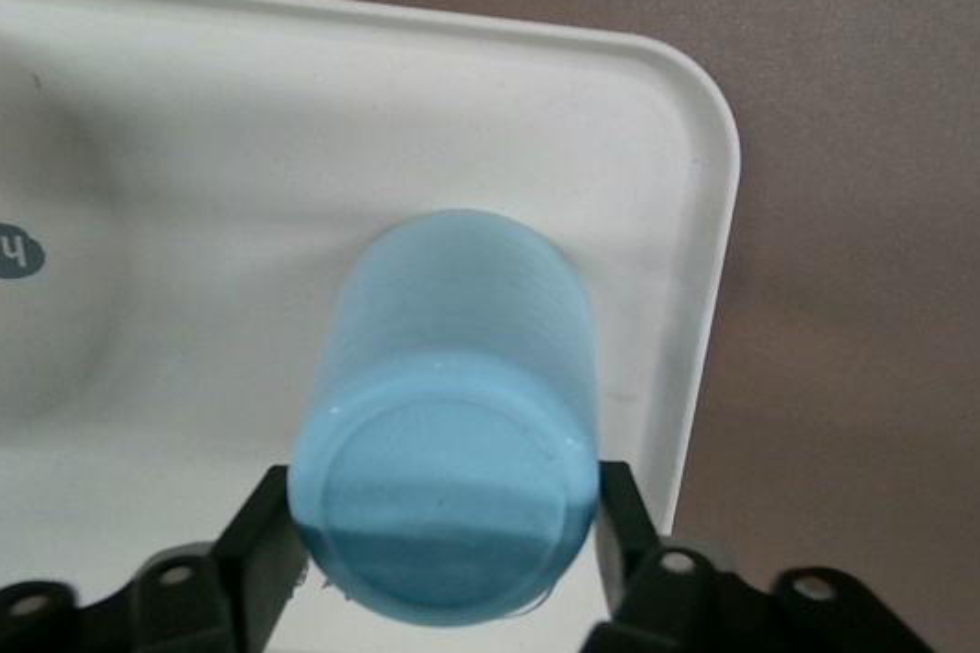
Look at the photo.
How long is the inverted light blue cup in reality (centimeters)? Number only.
9.7

Do you know how wide the inverted light blue cup is (centimeters)? Number only.
5.6

Camera distance of the inverted light blue cup (centimeters)? Number only.
12.7

